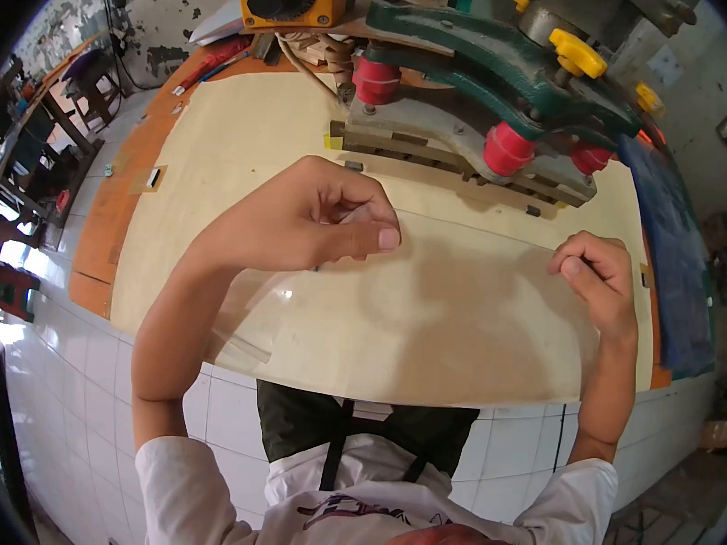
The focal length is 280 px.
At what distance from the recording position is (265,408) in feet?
1.644

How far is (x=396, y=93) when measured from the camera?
0.689 feet

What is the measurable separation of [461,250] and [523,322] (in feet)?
0.392

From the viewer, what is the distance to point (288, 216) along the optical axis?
152 millimetres

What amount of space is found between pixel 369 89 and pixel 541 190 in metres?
0.193

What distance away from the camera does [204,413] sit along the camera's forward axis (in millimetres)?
1010

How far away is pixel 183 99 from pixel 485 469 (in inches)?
65.77

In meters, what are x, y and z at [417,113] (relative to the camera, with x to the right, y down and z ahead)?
(0.045, -0.138, 0.213)

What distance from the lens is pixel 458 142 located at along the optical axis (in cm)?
20.7

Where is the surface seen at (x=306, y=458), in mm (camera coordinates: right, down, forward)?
(-108, 336, 424)

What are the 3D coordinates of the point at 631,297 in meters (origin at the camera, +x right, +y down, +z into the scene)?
(0.231, 0.020, 0.159)

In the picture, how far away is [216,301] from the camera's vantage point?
0.705ft

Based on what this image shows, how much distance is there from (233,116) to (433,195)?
33.1cm

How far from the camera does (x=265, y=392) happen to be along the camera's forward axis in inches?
20.31

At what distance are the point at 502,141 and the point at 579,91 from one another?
0.266ft

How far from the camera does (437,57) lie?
150 mm

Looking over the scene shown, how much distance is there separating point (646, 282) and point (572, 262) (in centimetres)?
41.8

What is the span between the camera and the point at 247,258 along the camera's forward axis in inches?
6.14
